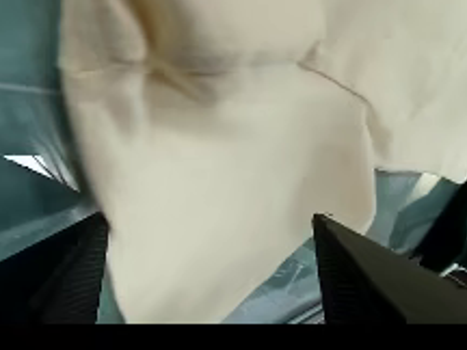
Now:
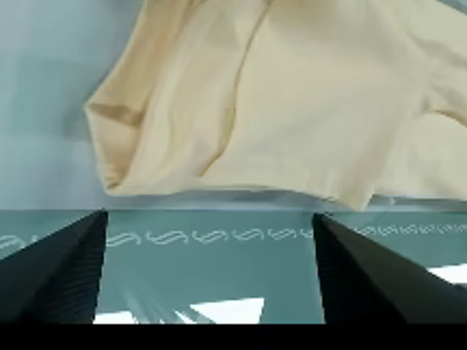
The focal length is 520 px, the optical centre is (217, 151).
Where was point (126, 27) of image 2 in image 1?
out of view
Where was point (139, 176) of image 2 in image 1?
out of view
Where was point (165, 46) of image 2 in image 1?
out of view
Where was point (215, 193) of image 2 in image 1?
out of view
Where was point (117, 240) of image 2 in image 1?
out of view
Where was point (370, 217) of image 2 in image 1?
out of view
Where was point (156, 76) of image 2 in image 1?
out of view
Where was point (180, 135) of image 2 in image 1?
out of view
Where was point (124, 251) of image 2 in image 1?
out of view
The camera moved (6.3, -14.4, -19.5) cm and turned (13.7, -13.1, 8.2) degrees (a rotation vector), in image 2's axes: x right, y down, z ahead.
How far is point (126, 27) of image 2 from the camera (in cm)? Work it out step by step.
Same point in image 1: out of view, so can't triangulate
Estimated depth ≈ 27.2 cm
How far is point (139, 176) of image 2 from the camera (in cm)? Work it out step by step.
Same point in image 1: out of view, so can't triangulate
Estimated depth ≈ 30.2 cm
